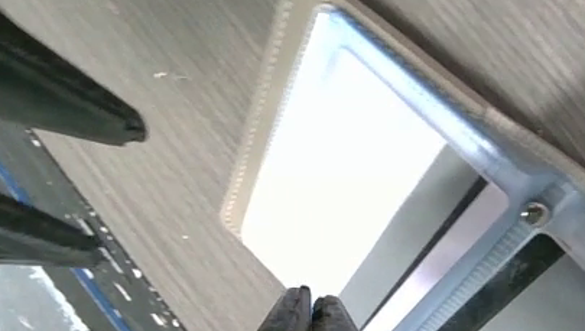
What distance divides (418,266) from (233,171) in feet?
0.243

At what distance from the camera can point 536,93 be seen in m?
0.131

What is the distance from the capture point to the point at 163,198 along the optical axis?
25.8 cm

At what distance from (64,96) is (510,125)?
0.111 metres

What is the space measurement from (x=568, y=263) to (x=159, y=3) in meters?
0.144

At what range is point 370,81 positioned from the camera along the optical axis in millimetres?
149

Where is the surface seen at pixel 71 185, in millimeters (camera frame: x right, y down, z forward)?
(-108, 11, 313)

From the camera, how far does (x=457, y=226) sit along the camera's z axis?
147mm

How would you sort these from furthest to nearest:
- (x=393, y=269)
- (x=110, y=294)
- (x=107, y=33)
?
1. (x=110, y=294)
2. (x=107, y=33)
3. (x=393, y=269)

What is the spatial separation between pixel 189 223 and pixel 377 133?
12.1 centimetres

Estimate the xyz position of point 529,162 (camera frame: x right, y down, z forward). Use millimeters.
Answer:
(51, -1, 132)

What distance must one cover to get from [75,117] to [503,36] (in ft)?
0.371

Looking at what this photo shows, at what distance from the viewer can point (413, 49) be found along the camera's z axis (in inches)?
5.58

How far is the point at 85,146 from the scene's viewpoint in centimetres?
28.4

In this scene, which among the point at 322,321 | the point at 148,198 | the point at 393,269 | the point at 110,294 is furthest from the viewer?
the point at 110,294

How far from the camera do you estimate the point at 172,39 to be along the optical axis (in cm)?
20.8

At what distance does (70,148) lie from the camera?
0.297 m

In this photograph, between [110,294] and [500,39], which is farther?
[110,294]

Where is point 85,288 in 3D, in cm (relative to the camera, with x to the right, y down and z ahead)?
(-11.6, 7.0, 35.3)

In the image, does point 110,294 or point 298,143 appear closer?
point 298,143

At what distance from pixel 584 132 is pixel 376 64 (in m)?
0.048

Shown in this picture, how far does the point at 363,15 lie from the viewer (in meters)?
0.146

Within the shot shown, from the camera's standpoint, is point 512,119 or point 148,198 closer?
point 512,119
